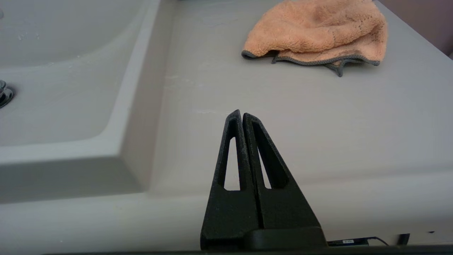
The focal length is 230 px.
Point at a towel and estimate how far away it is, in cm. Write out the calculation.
Location: (327, 33)
Endpoints: (247, 38), (386, 38)
Apparent span = 386 - 247 = 139 px
True span ≈ 16.7 cm
Depth = focal length * true span / apparent span = 230 * 16.7 / 139 = 27.6 cm
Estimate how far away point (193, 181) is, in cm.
20.2
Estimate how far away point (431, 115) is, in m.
0.235
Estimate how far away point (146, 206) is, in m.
0.191
